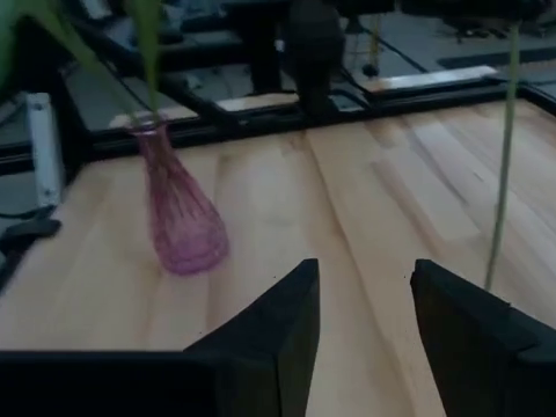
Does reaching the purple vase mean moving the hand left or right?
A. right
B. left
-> B. left
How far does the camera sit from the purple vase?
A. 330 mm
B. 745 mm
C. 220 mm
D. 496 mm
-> A. 330 mm
